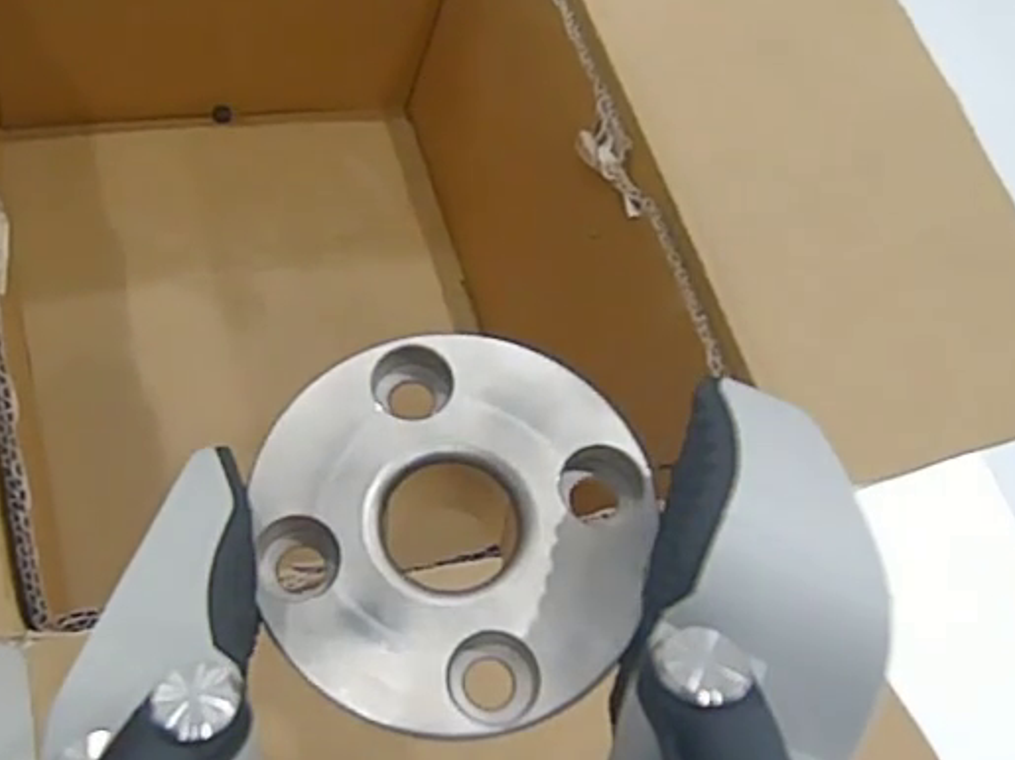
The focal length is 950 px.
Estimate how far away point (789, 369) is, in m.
0.310
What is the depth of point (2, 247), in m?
0.281
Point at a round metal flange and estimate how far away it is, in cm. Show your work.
Location: (410, 650)
Endpoints: (437, 338), (474, 736)
Apparent size = sqrt((474 - 437)^2 + (736 - 338)^2) = 400 px
Physical size: about 5.2 cm
Distance = focal length * physical size / apparent size = 950 * 5.2 / 400 = 12.3 cm
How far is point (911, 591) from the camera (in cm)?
48.6
